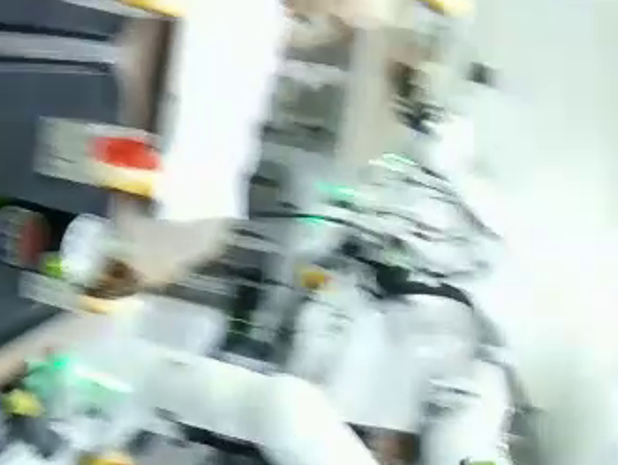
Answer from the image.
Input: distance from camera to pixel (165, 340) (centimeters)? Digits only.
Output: 230.9
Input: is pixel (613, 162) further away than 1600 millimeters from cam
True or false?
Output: True.
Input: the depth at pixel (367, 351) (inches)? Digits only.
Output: 108.9
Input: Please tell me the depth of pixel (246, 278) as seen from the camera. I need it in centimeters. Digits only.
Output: 265.5
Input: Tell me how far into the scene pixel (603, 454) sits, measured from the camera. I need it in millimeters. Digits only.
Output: 3034
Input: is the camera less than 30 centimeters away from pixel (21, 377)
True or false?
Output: False.
